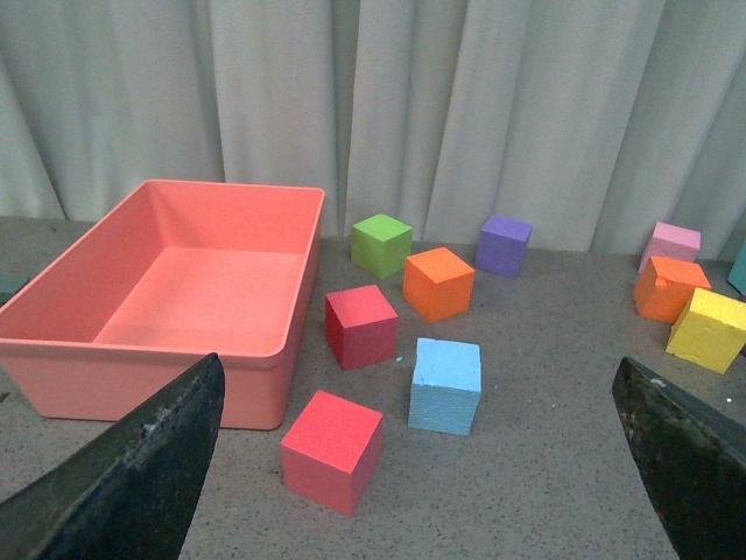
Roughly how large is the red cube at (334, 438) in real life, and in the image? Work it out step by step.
Physical size ≈ 8.1 cm
Edges: (310, 498), (350, 401)
Apparent size = sqrt((350 - 310)^2 + (498 - 401)^2) = 105 px
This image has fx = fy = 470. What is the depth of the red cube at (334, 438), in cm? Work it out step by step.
Distance = focal length * physical size / apparent size = 470 * 8.1 / 105 = 36.3 cm
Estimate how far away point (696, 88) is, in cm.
60.6
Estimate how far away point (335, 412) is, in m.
0.372
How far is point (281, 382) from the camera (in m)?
0.400
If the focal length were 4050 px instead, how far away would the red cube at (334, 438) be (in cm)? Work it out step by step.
Distance = focal length * physical size / apparent size = 4050 * 8.1 / 105 = 312.4 cm
